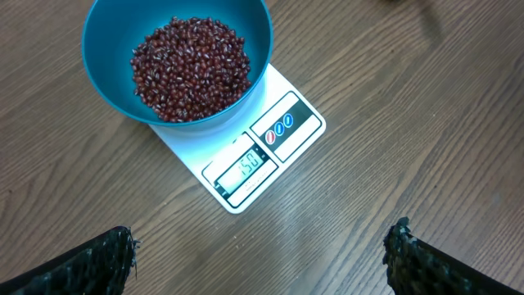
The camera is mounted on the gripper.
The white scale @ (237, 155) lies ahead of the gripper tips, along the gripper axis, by 19 centimetres.
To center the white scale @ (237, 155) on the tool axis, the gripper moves 3 centimetres left and 7 centimetres down.
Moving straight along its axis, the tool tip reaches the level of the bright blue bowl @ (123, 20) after 22 centimetres.
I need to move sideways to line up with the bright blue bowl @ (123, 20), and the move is 14 centimetres left.
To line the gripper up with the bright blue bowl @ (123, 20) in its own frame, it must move 7 centimetres up.
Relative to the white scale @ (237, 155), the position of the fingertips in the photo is lower.
